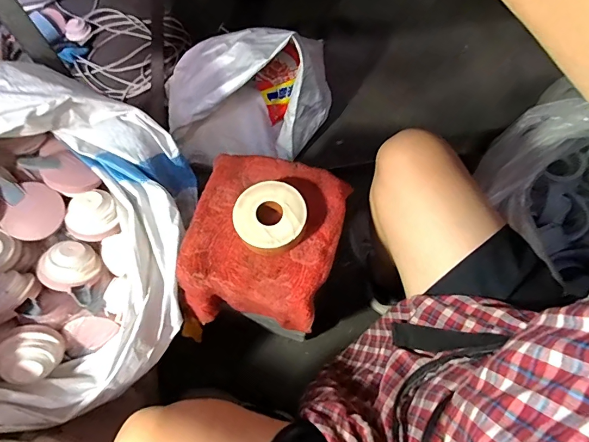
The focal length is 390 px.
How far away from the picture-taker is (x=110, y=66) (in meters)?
1.237

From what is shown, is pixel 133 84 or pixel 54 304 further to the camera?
pixel 133 84

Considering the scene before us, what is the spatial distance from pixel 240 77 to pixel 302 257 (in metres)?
0.436

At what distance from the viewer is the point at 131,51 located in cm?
124.6

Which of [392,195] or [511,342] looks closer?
[511,342]

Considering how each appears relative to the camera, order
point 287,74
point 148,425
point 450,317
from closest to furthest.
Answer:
point 148,425 → point 450,317 → point 287,74

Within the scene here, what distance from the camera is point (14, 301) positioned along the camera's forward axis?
1.814 feet

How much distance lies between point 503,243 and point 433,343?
14.7 centimetres

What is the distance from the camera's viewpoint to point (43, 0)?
4.392ft

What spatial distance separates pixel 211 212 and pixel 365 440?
35.7 centimetres

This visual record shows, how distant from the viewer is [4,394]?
501mm

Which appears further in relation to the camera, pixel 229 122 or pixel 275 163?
pixel 229 122

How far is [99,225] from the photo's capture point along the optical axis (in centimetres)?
58.8

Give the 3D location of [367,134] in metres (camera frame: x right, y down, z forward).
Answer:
(0.196, -0.231, 1.056)

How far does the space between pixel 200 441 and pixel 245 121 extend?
80.7 centimetres

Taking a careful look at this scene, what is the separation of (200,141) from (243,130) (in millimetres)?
118

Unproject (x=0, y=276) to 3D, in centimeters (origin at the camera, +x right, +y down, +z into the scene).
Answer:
(-43.0, 8.1, 57.1)

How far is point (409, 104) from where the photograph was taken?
1.048 meters

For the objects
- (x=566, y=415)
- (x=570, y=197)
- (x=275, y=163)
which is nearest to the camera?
(x=566, y=415)

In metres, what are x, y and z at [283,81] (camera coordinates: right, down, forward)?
(-0.027, -0.355, 1.005)

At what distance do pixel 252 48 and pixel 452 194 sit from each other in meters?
0.540

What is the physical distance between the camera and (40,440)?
1.610 feet

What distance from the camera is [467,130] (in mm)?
1033
